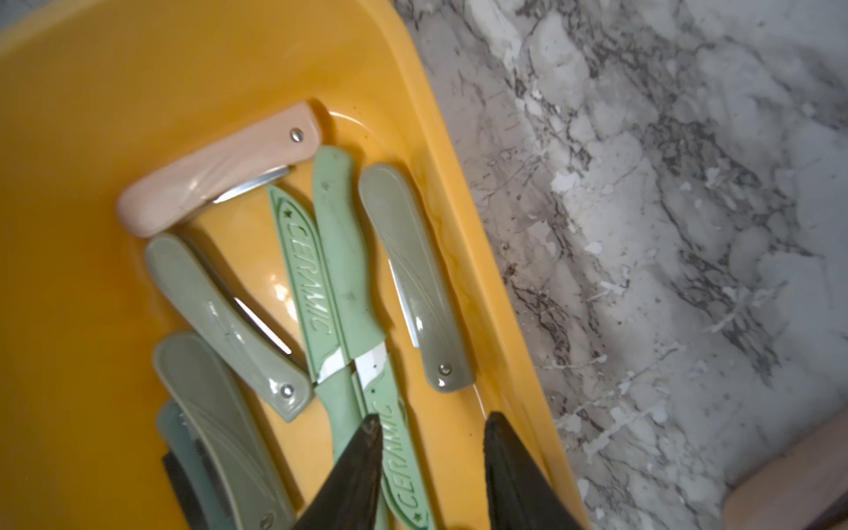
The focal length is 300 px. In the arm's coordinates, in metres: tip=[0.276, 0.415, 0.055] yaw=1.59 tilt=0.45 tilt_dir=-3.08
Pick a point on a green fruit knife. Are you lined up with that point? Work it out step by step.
Green fruit knife: at (334, 255)
Going straight down, the gripper lands at: (429, 383)
Error right in the picture ≈ -0.039 m
Error up in the picture ≈ 0.054 m
Picture right, in the arm's axes = (cos(yaw), sin(yaw)) = (cos(1.59), sin(1.59)) = (-0.019, 1.000)
Picture up, in the arm's axes = (-sin(yaw), cos(yaw)) = (-1.000, -0.019)
Move = error right * picture right + error up * picture up = -0.039 * (-0.019, 1.000) + 0.054 * (-1.000, -0.019) = (-0.053, -0.040) m
Goal = tip + move = (0.276, 0.415) + (-0.053, -0.040) = (0.223, 0.375) m
Length of the move = sqrt((-0.053)^2 + (-0.040)^2) = 0.066 m
Lined up (within 0.02 m)? 0.066 >= 0.02, so no
